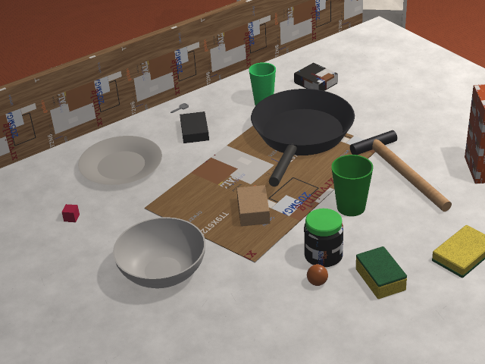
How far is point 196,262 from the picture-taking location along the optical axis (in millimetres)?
1586

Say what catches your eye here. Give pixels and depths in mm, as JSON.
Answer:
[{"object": "jar", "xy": [323, 237], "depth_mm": 1596}, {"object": "plate", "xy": [120, 160], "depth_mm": 1960}]

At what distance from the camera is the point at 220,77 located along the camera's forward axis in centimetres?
233.9

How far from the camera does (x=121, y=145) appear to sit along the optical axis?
6.550 ft

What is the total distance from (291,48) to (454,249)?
99.5cm

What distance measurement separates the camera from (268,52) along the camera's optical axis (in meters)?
2.40

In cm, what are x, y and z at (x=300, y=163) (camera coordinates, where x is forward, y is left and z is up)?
(191.5, -12.9, 4.1)

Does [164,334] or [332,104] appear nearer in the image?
[164,334]

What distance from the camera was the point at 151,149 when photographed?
1971mm

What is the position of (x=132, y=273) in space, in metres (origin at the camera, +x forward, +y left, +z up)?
(1.643, 0.209, -0.175)

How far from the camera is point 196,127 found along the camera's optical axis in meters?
2.01

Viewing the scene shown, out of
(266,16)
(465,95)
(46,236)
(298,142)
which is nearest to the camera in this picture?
(46,236)

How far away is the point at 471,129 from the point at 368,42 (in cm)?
60.7

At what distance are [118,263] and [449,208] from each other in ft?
2.22

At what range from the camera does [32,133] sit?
2073 millimetres

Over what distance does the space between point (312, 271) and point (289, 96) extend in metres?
0.62

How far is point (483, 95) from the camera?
175.6 centimetres

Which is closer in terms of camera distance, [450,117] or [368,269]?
[368,269]
